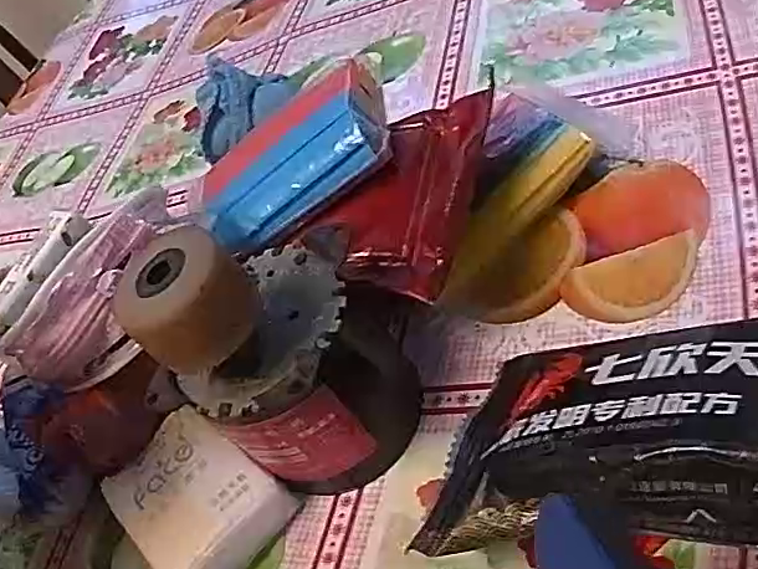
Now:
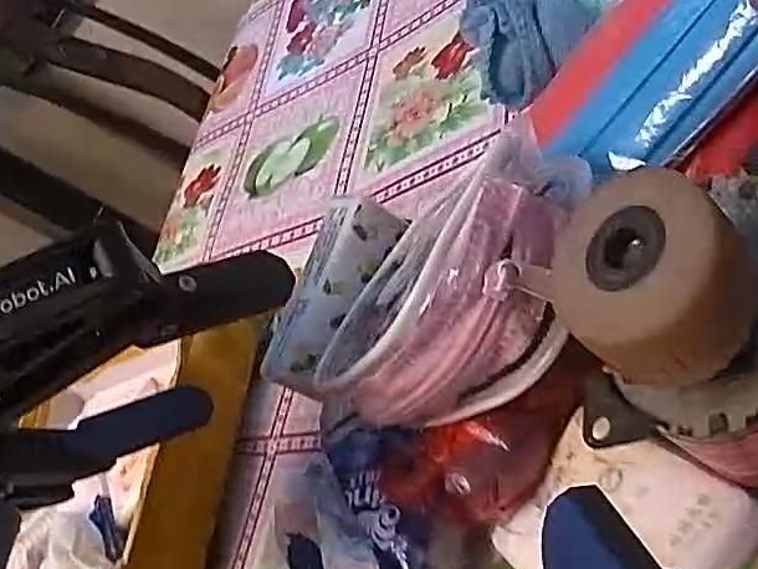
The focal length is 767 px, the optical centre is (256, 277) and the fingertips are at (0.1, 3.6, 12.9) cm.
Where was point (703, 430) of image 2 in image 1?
[216, 414]
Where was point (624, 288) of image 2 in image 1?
[147, 297]
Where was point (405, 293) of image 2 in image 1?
[52, 284]
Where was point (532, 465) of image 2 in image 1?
[136, 432]
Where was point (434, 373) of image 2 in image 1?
[57, 344]
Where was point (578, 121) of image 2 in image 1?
[230, 188]
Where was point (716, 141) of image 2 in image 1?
[318, 222]
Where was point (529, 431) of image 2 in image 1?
[136, 406]
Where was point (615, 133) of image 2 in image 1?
[249, 201]
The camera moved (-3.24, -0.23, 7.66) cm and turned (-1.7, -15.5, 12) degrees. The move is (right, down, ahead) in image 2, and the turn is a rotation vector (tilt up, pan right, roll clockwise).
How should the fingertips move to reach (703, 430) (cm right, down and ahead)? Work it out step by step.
Same point in image 1: (216, 414)
Lens distortion: too large to triangulate
Estimated depth ~ 12.3 cm
Right of the camera ~ 8.3 cm
Down from the camera ~ 2.8 cm
Offset = (right, down, depth) - fingertips = (8.3, 2.8, 12.3) - (0.1, 3.6, 12.9) = (8.2, -0.8, -0.6) cm
Would closing now pinch that exact spot? no
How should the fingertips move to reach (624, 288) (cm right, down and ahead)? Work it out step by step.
Same point in image 1: (147, 297)
Lens distortion: too large to triangulate
Estimated depth ~ 11.2 cm
Right of the camera ~ 5.9 cm
Down from the camera ~ 0.2 cm
Offset = (right, down, depth) - fingertips = (5.9, 0.2, 11.2) - (0.1, 3.6, 12.9) = (5.8, -3.4, -1.7) cm
Would closing now pinch that exact spot? no
